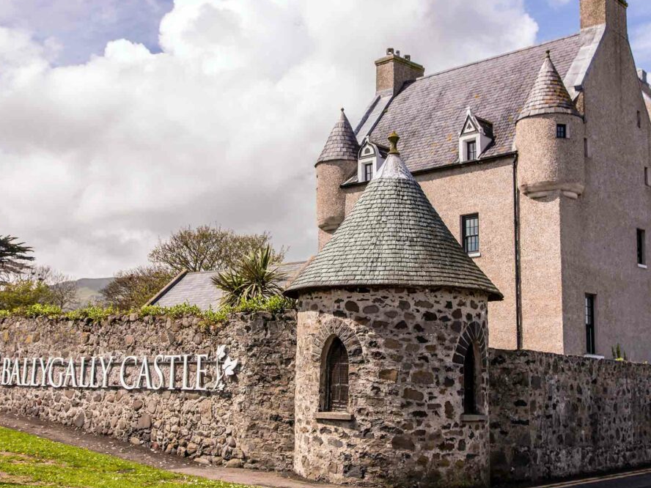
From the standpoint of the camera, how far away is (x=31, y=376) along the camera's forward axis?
23.0m

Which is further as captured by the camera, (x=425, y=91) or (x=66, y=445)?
(x=425, y=91)

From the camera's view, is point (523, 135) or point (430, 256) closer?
point (430, 256)

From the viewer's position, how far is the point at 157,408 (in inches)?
780

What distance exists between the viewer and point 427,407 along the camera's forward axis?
53.8 feet

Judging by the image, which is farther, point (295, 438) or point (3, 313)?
point (3, 313)

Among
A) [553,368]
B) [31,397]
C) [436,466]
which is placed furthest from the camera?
[31,397]

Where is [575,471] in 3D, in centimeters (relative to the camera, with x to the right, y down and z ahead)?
(592, 539, 1972)

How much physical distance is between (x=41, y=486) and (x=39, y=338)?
10803 millimetres

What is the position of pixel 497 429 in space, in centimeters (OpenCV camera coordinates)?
(375, 404, 1818)

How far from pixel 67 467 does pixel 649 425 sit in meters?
16.0

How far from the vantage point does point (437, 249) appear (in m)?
17.3

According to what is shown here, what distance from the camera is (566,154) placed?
26.5m

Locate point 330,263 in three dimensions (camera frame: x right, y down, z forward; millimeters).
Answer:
(115, 405, 17361)

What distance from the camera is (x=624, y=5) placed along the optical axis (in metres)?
31.2

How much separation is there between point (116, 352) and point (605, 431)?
41.2 feet

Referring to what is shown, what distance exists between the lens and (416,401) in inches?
645

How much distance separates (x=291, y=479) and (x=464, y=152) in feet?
52.1

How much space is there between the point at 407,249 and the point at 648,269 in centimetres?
1762

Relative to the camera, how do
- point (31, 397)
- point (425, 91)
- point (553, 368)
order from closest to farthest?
point (553, 368) < point (31, 397) < point (425, 91)

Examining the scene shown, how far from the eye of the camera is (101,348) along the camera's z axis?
70.1 feet

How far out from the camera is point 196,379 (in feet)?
62.9

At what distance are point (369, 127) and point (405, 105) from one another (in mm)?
1797
